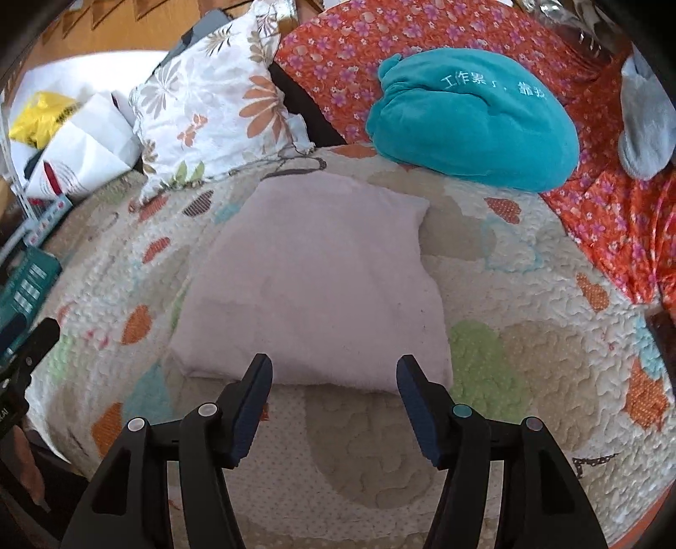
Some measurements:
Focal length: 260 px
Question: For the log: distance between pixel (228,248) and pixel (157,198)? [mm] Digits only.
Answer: 445

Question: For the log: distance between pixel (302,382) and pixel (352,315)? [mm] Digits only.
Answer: 56

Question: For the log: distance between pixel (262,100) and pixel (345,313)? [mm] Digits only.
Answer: 466

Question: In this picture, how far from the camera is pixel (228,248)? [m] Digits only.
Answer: 0.230

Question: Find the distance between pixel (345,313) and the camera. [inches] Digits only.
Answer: 6.9

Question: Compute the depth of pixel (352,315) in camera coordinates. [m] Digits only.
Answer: 0.175

